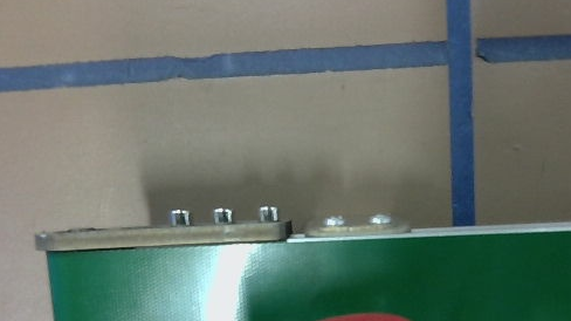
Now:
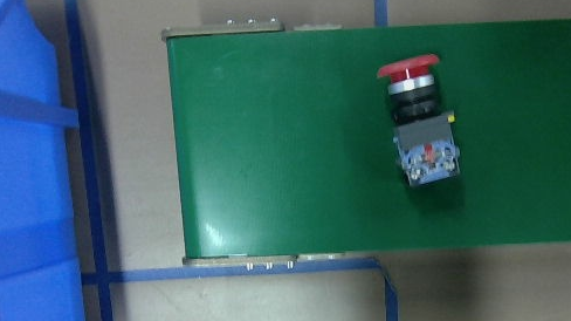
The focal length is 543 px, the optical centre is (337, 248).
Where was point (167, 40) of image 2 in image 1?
[49, 255]
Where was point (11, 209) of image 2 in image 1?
out of view
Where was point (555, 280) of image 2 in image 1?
out of view
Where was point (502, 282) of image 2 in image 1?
out of view
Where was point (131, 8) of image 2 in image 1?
[15, 145]
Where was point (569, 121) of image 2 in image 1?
out of view
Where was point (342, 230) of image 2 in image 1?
out of view
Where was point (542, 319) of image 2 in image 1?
out of view
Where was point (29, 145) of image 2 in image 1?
out of view
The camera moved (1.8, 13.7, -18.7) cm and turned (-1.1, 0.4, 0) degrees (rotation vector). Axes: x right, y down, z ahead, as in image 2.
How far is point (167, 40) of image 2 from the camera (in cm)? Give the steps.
In image 1: (49, 255)
Lens distortion: small
With the camera's turn undone = (49, 255) rotated by (1.1, -0.4, 0) degrees = (44, 245)
Disparity in y = 245 − 40 = 205 px
Pixels from centre = 245 − 248 = -3 px
Depth = (focal length × move down − pixels from centre × move ahead) ÷ disparity = (543 × 13.7 − (-3) × (-18.7)) ÷ 205 = (7439.1 − 56.1) ÷ 205 = 7383 ÷ 205 = 36.0 cm
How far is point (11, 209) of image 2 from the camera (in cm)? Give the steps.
In image 1: out of view, so can't triangulate
Depth ≈ 35.3 cm
